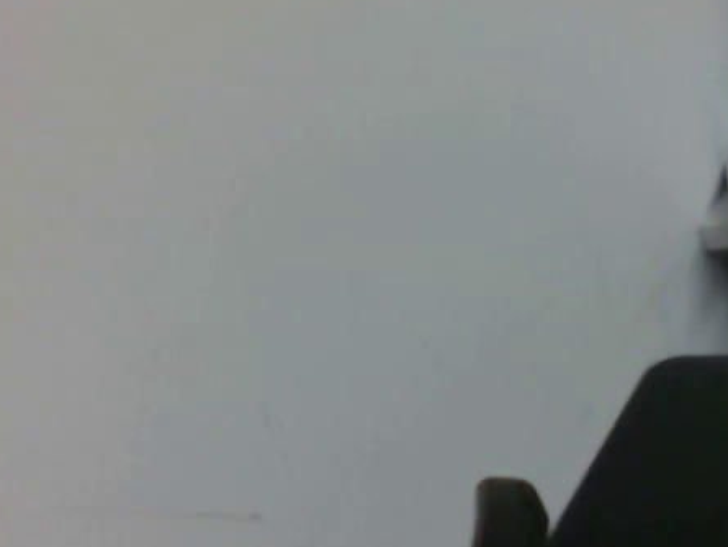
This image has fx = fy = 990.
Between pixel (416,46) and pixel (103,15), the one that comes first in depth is pixel (103,15).
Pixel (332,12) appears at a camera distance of 64.9 cm.
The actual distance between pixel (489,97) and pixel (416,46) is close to 9.5 cm.
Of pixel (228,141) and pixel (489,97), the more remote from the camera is pixel (489,97).
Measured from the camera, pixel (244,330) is 60.2 cm away.
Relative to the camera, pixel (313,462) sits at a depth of 65.1 cm.
